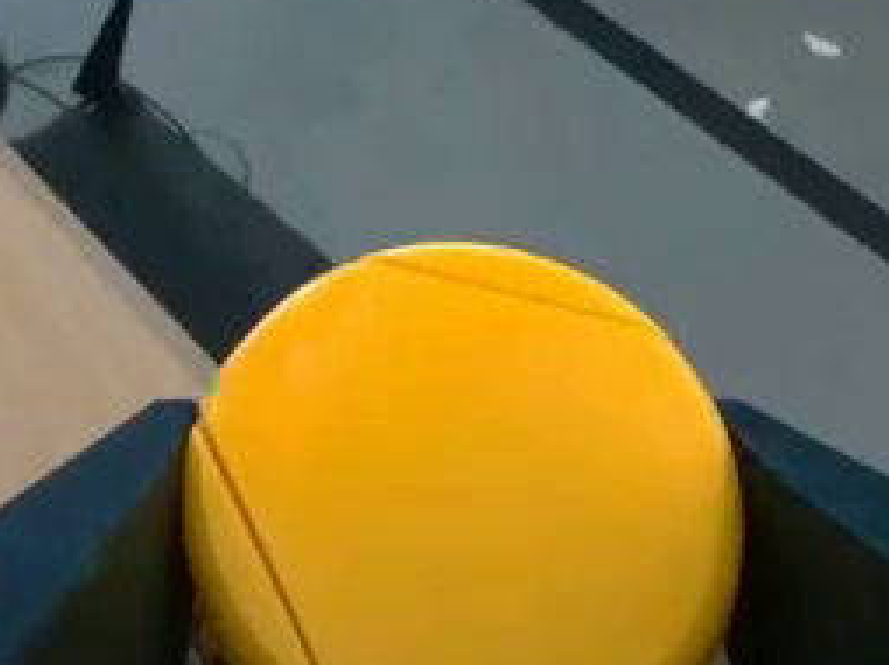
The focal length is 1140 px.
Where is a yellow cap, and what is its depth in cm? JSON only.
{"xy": [467, 505], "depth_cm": 8.8}
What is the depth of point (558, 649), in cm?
8.2
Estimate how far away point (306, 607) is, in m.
0.083
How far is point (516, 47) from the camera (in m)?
1.661
